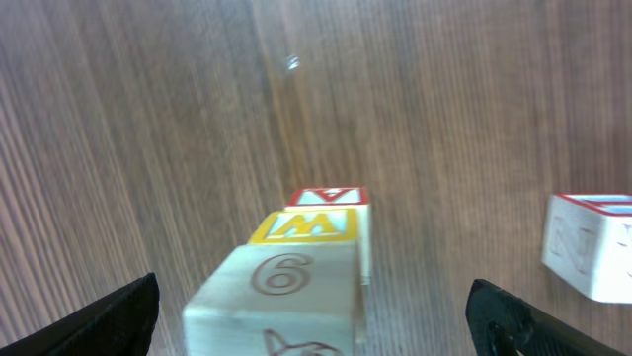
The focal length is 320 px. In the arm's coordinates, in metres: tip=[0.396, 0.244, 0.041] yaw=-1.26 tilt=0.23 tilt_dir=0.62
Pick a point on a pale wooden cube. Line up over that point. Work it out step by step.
Pale wooden cube: pixel (587, 252)
Going straight down, the gripper lands at: (321, 230)
Offset right in the picture ≈ 0.094 m
Offset up in the picture ≈ 0.006 m (measured parallel to the ground, though from here the point appears below the landing spot)
Picture right, in the arm's axes = (cos(yaw), sin(yaw)) = (cos(-1.26), sin(-1.26)) = (0.306, -0.952)
Picture up, in the arm's axes = (-sin(yaw), cos(yaw)) = (0.952, 0.306)
Move = offset right × picture right + offset up × picture up = 0.094 × (0.306, -0.952) + 0.006 × (0.952, 0.306) = (0.034, -0.088) m
Target = tip + move = (0.396, 0.244) + (0.034, -0.088) = (0.430, 0.156) m
Length of the move = √(0.034² + (-0.088)²) = 0.094 m
Lined up before the move (within 0.02 m)? 0.094 ≥ 0.02, so no
